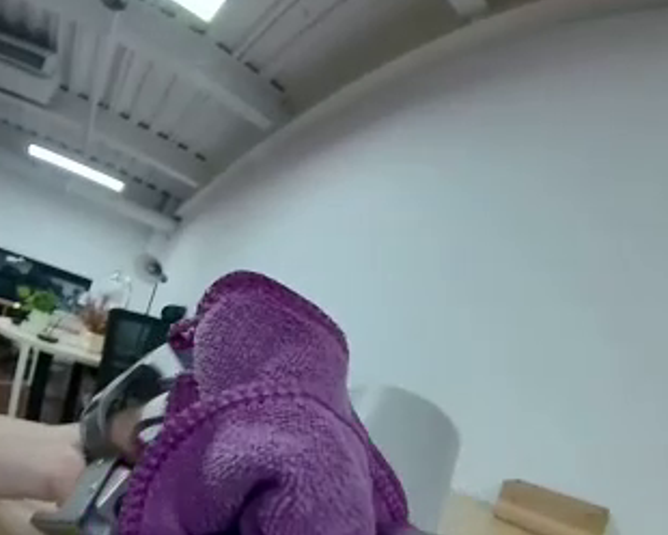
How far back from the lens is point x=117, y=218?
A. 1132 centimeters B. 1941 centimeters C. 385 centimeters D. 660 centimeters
C
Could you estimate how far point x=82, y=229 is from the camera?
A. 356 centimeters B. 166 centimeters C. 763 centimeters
A
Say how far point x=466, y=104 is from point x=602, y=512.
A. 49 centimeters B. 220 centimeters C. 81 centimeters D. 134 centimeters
D
